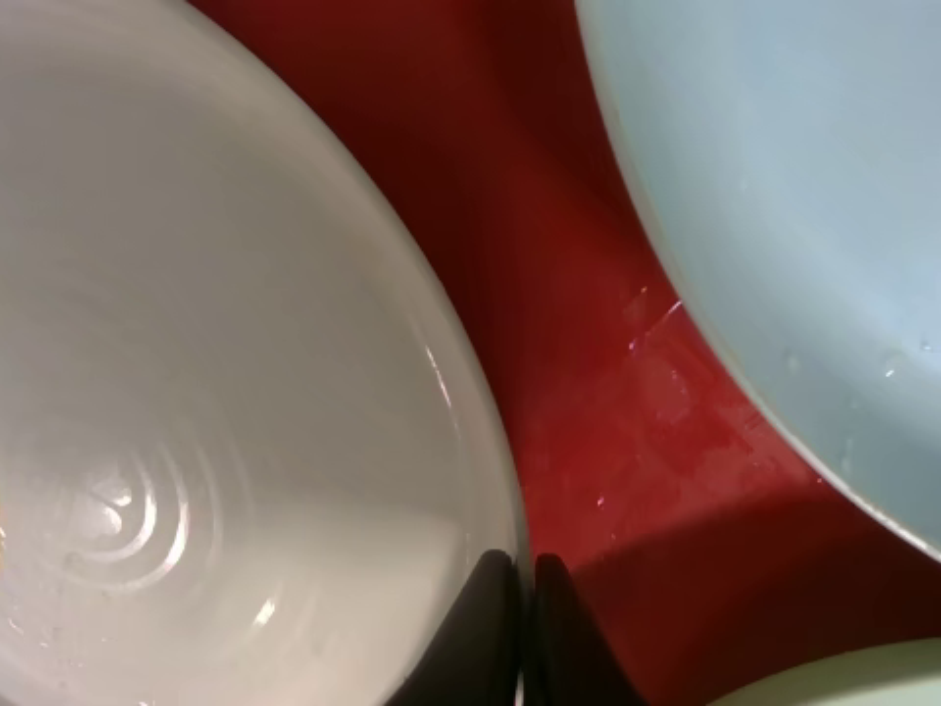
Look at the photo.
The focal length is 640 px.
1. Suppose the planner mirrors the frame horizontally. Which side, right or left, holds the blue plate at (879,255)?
left
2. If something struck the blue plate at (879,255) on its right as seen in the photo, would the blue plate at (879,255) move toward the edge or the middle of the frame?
the middle
